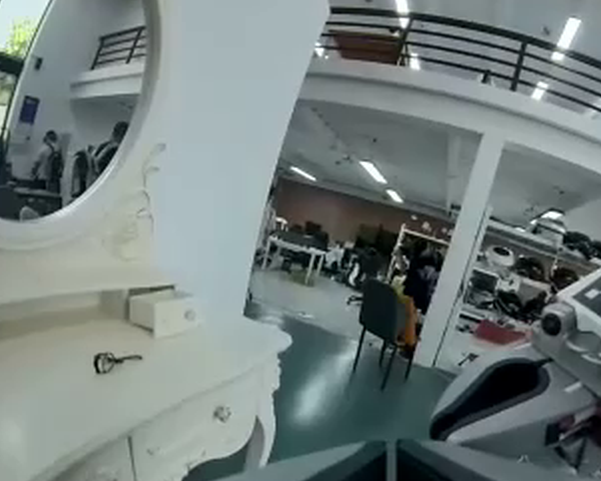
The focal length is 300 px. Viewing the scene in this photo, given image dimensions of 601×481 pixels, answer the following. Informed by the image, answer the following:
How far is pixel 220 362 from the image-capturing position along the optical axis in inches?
23.59

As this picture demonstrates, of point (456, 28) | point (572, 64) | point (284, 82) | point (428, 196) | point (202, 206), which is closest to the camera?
point (202, 206)

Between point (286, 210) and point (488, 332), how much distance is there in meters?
4.117

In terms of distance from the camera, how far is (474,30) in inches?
115.30

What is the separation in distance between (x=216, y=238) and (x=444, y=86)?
114.75 inches

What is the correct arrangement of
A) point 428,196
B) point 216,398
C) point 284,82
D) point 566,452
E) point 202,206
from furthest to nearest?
1. point 428,196
2. point 284,82
3. point 202,206
4. point 216,398
5. point 566,452

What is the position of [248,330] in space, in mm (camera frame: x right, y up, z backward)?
(-146, -237, -804)

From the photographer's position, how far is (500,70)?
2.923 metres

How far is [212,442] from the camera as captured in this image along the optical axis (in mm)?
562

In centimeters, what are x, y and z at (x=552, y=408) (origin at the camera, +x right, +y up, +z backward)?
(14.8, -9.7, -12.0)

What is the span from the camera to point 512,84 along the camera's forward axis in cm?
275.5

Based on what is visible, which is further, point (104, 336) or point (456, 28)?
point (456, 28)

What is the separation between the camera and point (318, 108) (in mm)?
3980

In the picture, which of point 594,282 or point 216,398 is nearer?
point 594,282

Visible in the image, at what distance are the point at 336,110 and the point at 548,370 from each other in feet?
13.408

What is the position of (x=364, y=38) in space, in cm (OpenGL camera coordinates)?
(67.2, 258.2, -354.9)

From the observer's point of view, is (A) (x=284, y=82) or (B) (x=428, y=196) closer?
(A) (x=284, y=82)

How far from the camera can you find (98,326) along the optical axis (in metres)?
0.626

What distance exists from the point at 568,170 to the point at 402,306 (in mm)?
2484

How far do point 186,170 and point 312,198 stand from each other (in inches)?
189.84

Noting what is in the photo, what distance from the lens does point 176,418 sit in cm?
46.7

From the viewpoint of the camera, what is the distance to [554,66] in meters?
2.491

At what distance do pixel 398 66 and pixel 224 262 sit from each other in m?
3.054
